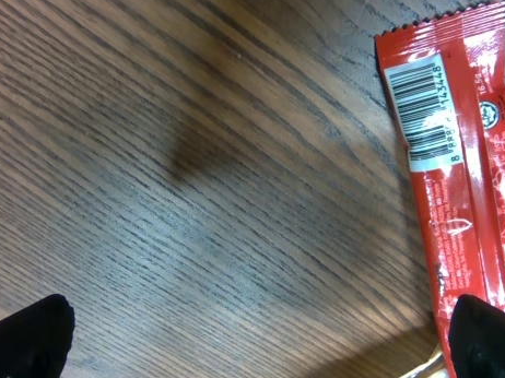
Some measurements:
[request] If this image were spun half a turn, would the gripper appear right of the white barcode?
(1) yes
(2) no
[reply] 1
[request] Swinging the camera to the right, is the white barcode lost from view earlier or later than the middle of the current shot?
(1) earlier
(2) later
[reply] 2
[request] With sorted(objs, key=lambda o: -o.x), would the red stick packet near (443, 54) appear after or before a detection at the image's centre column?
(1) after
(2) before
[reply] 2
